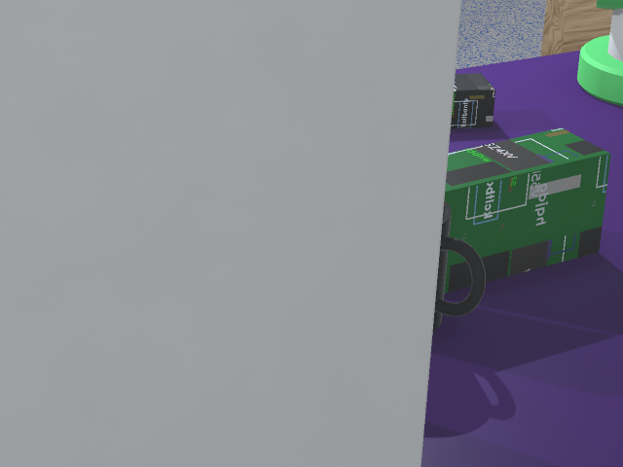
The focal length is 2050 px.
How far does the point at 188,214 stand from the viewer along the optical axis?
1.043 meters

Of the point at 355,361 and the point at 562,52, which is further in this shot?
the point at 562,52

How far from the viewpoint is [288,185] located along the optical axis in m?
1.065

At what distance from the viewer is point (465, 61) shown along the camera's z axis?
13.565ft

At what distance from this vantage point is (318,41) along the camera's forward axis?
1038 mm

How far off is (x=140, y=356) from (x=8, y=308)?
8.3 cm

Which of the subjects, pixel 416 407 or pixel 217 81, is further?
pixel 416 407

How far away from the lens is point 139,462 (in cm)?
109.2

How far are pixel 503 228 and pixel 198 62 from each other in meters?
0.610

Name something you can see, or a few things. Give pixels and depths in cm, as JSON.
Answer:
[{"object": "box", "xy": [525, 203], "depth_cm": 158.3}]

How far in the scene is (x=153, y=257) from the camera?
104.4 cm

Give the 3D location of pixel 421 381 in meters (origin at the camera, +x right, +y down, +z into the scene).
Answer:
(0.063, 0.084, 1.164)

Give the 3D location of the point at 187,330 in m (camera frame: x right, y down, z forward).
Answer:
(-0.065, 0.051, 1.072)

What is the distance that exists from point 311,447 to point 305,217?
0.144 meters

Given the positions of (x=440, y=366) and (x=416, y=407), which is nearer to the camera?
(x=416, y=407)

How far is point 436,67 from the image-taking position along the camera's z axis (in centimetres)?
108.0

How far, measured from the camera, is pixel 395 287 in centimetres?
112.7

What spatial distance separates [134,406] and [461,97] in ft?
2.797
